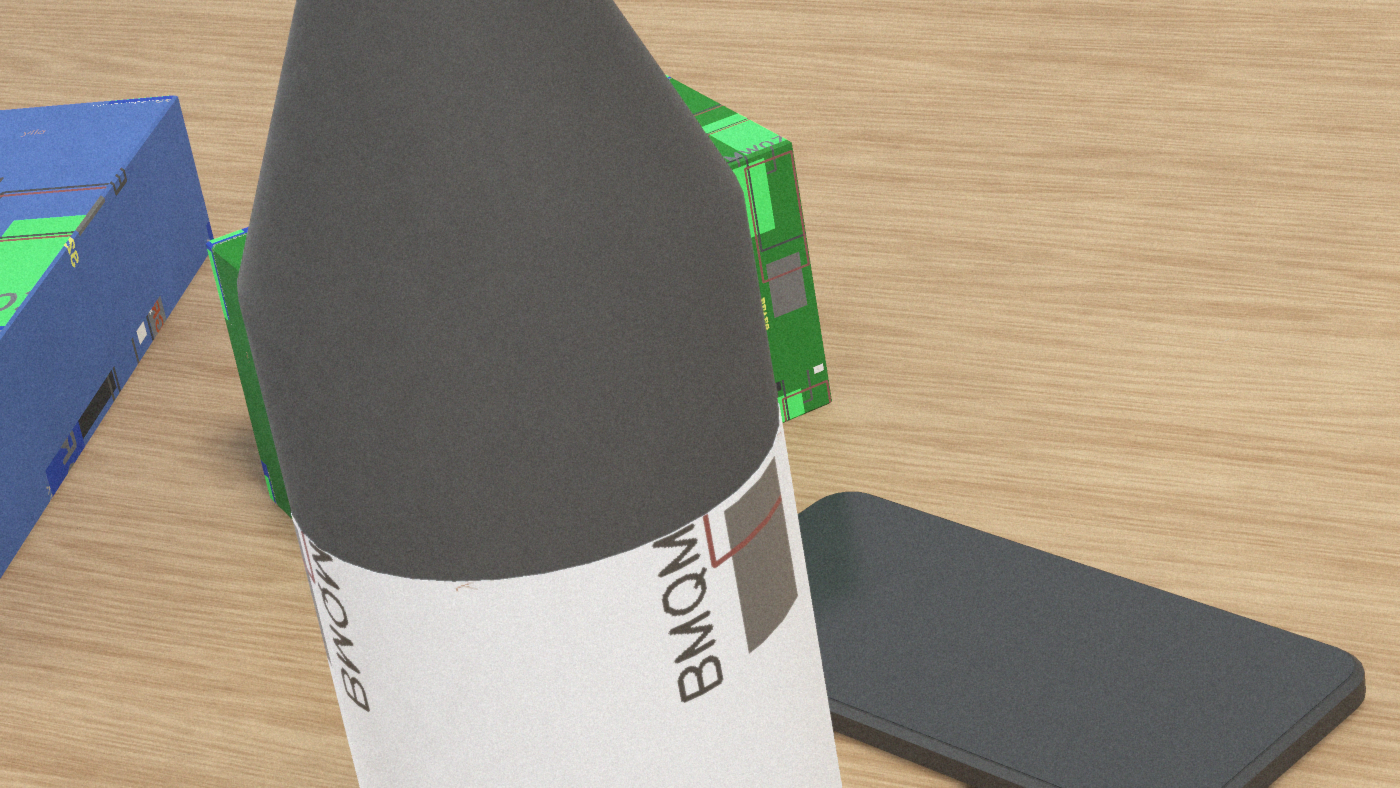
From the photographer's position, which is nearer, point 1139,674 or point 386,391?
point 386,391

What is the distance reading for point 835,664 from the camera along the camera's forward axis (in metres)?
0.680

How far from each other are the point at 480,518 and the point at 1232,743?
0.773 feet

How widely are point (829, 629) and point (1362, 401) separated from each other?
15.5 centimetres

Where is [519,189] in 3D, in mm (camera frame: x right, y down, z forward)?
(-25, -28, 435)

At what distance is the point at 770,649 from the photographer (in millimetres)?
479

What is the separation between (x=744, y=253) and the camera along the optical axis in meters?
0.462

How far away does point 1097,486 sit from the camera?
745mm

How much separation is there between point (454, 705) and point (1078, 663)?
23.1cm

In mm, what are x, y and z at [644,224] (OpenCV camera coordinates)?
(-8, -24, 443)

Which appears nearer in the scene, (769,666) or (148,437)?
(769,666)

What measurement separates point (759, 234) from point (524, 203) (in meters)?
0.339

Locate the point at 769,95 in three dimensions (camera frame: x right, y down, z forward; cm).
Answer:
(2.1, -9.2, 98.3)

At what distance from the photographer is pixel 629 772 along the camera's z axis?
1.540 feet

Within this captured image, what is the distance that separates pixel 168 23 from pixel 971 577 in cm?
52.0

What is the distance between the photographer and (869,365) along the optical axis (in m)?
0.816

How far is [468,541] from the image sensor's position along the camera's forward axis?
45.0cm

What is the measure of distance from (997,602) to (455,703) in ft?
0.812

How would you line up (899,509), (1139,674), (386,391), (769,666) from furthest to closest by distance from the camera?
(899,509)
(1139,674)
(769,666)
(386,391)

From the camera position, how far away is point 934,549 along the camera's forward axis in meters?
0.715

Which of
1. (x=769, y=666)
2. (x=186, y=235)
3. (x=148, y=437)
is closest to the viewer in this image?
(x=769, y=666)

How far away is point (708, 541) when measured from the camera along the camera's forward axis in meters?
0.462

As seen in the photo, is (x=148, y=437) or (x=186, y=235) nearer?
(x=148, y=437)
